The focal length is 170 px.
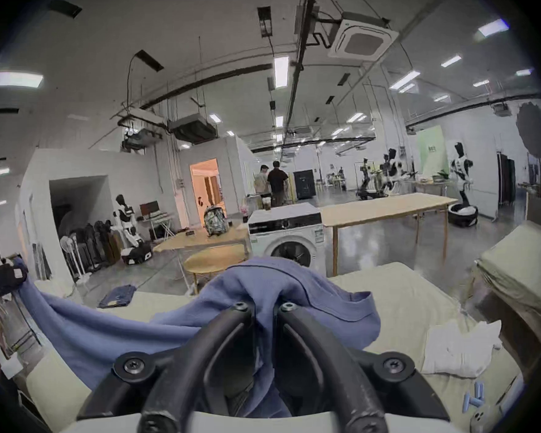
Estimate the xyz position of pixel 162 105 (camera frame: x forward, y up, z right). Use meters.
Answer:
(4.598, 3.985, -3.784)

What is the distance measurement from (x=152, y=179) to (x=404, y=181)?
25.062ft

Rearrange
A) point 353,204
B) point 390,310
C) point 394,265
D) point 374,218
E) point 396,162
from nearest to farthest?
point 390,310
point 394,265
point 374,218
point 353,204
point 396,162

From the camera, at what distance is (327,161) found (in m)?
7.416

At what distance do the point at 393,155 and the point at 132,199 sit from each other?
7295 millimetres

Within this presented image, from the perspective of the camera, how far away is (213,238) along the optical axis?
1.506m

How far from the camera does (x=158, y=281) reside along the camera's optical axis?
2230 millimetres

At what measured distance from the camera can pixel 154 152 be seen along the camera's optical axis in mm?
5261

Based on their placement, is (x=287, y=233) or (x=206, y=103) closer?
(x=287, y=233)

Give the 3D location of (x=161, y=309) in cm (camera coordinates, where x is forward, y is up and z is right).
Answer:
(76.1, -52.4, -60.6)

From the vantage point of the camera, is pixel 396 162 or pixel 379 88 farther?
pixel 379 88

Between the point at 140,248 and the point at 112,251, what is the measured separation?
1501mm

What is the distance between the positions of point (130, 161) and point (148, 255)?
345.3 cm

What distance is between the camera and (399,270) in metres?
0.782

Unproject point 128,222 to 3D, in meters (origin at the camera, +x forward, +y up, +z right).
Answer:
(2.993, -0.119, -3.114)

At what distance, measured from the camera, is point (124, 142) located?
13.310ft

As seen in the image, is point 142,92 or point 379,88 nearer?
point 142,92

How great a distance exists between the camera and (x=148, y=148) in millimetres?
5169

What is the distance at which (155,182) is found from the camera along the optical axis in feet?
17.854

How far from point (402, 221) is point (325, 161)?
16.480 feet

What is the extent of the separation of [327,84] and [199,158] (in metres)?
6.490

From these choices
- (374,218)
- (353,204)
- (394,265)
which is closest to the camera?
(394,265)

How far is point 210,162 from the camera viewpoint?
6.189 meters
